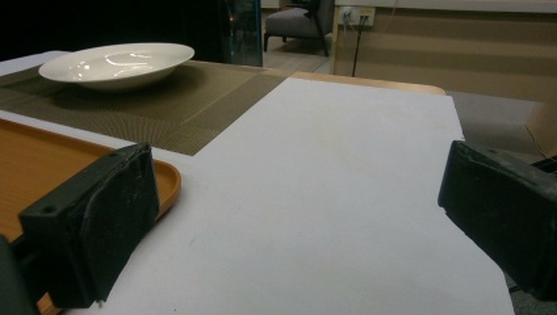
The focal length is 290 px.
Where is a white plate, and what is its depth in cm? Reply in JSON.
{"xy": [114, 62], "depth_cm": 48.6}
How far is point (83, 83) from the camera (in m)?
0.355
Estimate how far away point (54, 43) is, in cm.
106.3
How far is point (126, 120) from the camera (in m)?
0.335
